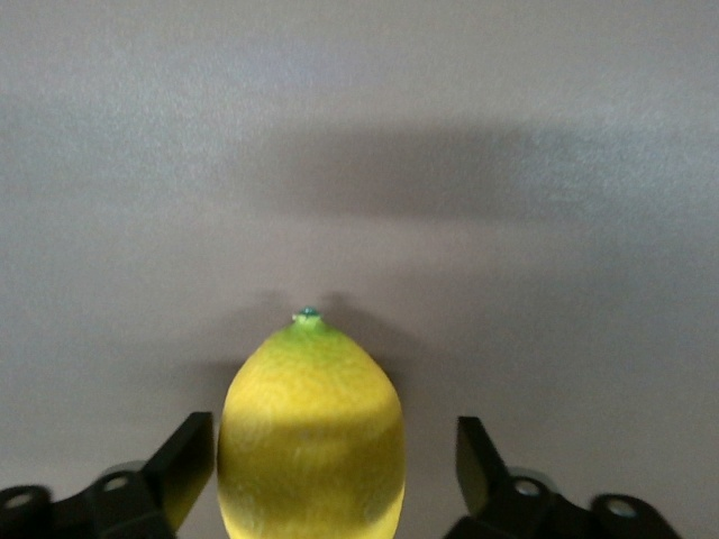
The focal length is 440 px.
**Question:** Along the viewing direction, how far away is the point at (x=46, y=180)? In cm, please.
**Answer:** 15.1 centimetres

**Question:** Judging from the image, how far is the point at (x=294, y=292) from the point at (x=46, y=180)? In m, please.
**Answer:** 0.095 metres

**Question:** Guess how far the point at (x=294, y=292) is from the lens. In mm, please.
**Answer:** 165 millimetres

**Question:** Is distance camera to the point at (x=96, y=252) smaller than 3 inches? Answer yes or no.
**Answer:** no

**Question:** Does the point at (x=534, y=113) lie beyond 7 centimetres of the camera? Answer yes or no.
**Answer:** yes

